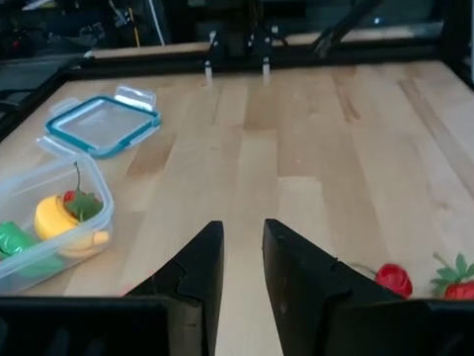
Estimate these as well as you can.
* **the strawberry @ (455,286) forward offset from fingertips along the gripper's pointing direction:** 86 millimeters
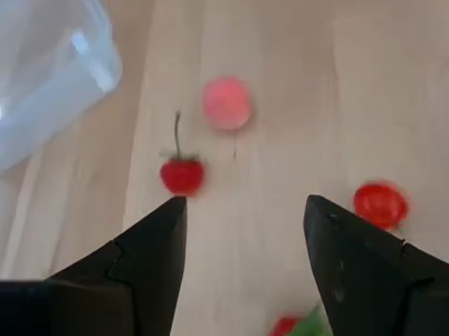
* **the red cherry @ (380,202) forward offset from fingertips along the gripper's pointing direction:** 58 millimeters
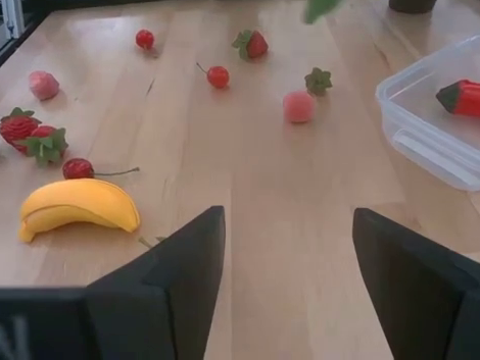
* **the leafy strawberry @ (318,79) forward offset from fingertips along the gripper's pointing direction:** 270 millimeters
